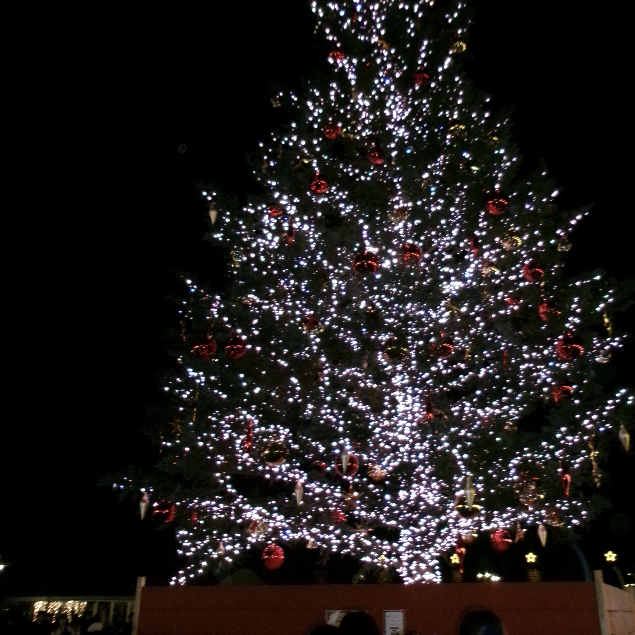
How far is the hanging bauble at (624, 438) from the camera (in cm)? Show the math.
Edges: (621, 423), (626, 452)
Real size ≈ 33.8 cm
Size in pixels = sqrt((626 - 621)^2 + (452 - 423)^2) = 29 px
Focal length ≈ 760 px
Distance from the camera = focal length * real size / size in pixels = 760 * 33.8 / 29 = 885.8 cm
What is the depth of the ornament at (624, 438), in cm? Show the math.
Edges: (620, 423), (626, 453)
Real size ≈ 33.9 cm
Size in pixels = sqrt((626 - 620)^2 + (453 - 423)^2) = 31 px
Distance from the camera = focal length * real size / size in pixels = 760 * 33.9 / 31 = 831.1 cm
